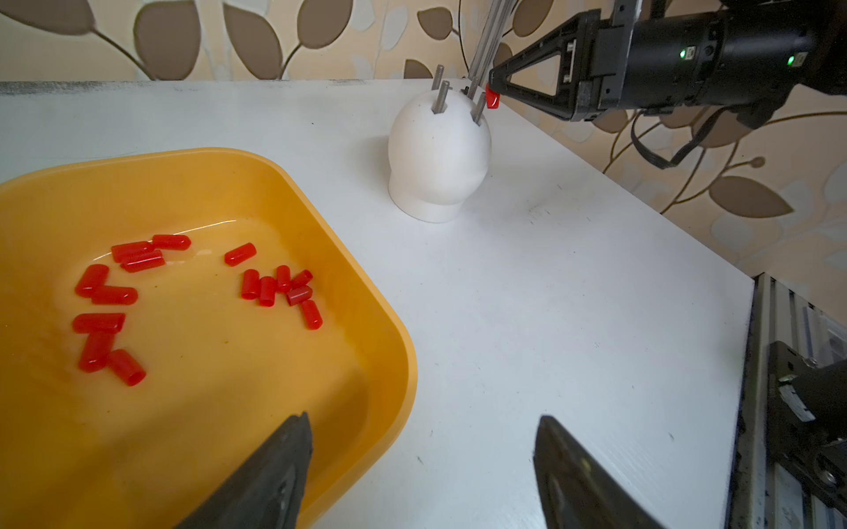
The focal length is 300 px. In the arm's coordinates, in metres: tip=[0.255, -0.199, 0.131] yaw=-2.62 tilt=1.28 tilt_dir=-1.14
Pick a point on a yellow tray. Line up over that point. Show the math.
Yellow tray: pixel (116, 456)
Going straight down, the gripper lands at: (368, 501)
Offset right in the picture ≈ -0.137 m
Offset up in the picture ≈ 0.013 m
Picture right, in the arm's axes = (cos(yaw), sin(yaw)) = (cos(-2.62), sin(-2.62)) = (-0.867, -0.498)
Picture up, in the arm's axes = (-sin(yaw), cos(yaw)) = (0.498, -0.867)
Move = offset right × picture right + offset up × picture up = -0.137 × (-0.867, -0.498) + 0.013 × (0.498, -0.867) = (0.125, 0.057) m
Target = tip + move = (0.255, -0.199) + (0.125, 0.057) = (0.380, -0.142) m
Length of the move = √(0.125² + 0.057²) = 0.137 m
Lined up before the move (within 0.02 m)? 0.137 ≥ 0.02, so no
